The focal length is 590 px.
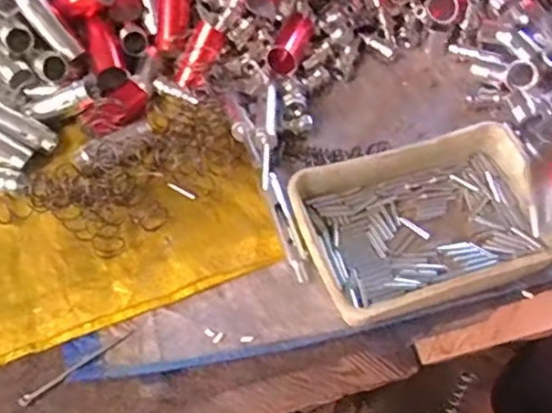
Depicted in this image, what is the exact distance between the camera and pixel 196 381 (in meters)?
0.423

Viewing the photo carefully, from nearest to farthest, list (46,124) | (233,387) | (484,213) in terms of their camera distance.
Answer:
(233,387)
(484,213)
(46,124)

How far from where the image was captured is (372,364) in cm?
42.8

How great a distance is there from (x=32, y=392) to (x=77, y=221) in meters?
0.135

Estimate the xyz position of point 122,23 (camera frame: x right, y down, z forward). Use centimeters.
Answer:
(-14.6, -17.5, 59.9)

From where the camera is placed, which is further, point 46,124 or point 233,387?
point 46,124

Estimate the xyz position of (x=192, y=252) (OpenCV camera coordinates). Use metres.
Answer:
(-0.066, 0.037, 0.480)

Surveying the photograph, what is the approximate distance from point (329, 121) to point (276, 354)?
24.3 cm

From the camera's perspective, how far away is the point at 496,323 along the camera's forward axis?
44.7 centimetres

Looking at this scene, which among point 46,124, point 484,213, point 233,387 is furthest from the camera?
point 46,124

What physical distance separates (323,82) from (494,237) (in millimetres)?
221

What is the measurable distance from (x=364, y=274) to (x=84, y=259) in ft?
0.737

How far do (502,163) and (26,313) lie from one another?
0.410 m

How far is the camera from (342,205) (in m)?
0.501

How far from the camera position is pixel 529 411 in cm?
72.3

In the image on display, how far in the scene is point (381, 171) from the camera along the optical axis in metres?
0.501

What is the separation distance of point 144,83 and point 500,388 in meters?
0.563

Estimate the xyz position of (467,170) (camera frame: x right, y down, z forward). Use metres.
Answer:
(0.172, -0.033, 0.522)

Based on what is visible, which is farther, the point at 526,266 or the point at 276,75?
the point at 276,75

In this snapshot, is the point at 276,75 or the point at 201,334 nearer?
the point at 201,334

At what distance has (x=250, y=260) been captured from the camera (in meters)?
0.483

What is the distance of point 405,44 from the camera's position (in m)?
0.634

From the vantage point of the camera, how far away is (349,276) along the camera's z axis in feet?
1.512
